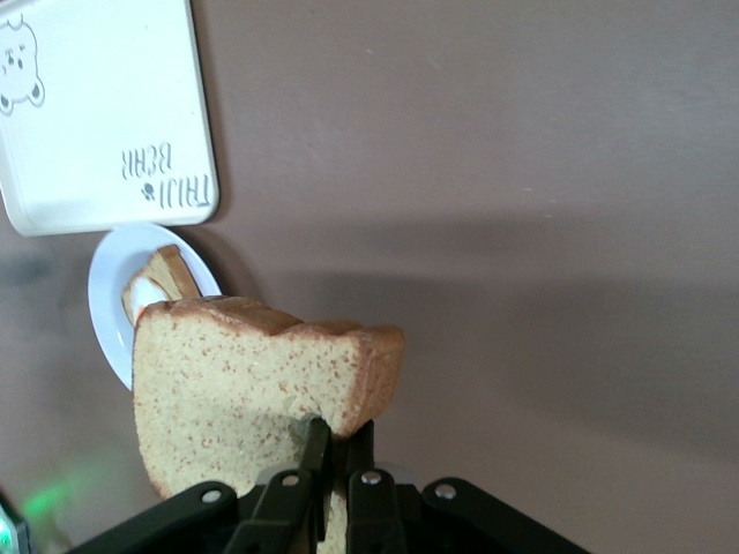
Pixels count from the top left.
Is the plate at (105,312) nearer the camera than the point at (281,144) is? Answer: no
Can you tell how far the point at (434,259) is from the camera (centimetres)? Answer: 36.5 cm or so.
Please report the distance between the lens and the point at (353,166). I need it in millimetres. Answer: The depth is 378 mm.
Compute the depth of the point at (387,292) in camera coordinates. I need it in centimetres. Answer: About 39.0 cm from the camera.
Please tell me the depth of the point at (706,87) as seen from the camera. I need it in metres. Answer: It's about 0.267 m away.
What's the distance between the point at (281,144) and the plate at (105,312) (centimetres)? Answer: 30.4 cm or so.
